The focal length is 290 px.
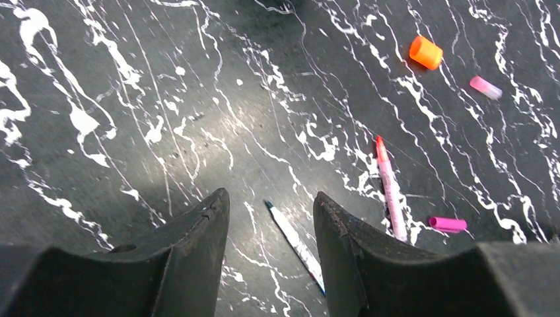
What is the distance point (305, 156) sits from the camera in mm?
260

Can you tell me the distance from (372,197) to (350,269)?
0.218 meters

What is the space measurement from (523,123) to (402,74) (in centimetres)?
20.1

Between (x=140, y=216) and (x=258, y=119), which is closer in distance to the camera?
(x=140, y=216)

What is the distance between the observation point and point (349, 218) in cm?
10.3

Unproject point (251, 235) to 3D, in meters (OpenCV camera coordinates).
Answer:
(-0.020, 0.062, 0.237)

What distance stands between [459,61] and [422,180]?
0.157 m

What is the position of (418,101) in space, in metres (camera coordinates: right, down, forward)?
(0.157, -0.066, 0.311)

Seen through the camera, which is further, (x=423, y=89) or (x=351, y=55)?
(x=423, y=89)

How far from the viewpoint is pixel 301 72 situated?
266 mm

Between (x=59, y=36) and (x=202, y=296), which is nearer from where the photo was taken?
(x=202, y=296)

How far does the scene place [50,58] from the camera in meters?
0.200

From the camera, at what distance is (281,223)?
24.2 centimetres

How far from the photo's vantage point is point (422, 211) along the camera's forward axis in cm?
29.9

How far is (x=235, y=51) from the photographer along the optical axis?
24.6 centimetres

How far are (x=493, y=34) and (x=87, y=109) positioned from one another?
1.527 ft

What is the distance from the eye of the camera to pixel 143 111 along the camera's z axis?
0.715ft

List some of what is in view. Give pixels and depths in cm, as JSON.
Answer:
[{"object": "whitish pen", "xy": [294, 241], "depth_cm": 24.4}, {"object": "pale pink cap", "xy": [485, 88], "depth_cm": 33.8}, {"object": "pink pen", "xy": [390, 188], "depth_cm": 27.8}]
